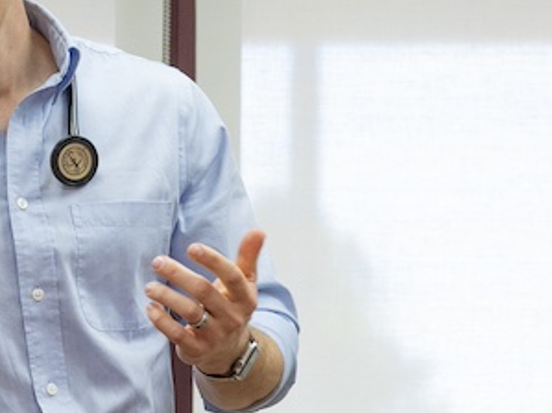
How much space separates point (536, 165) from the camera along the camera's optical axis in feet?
10.5

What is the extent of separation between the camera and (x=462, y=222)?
3.21 metres

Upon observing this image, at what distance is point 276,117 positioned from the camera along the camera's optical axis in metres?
3.25

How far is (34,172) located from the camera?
223cm

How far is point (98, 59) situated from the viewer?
2.34 meters

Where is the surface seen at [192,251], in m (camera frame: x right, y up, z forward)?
(-0.08, -0.04, 1.97)

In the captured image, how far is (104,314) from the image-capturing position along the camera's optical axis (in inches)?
86.8

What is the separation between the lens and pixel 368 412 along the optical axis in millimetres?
3203

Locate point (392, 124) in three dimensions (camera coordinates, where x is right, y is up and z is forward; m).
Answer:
(0.18, 0.13, 3.23)

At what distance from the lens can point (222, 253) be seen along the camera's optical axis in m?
2.29

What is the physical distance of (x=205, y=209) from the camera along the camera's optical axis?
2310mm

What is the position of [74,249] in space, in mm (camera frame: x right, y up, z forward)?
(-204, -45, 2202)
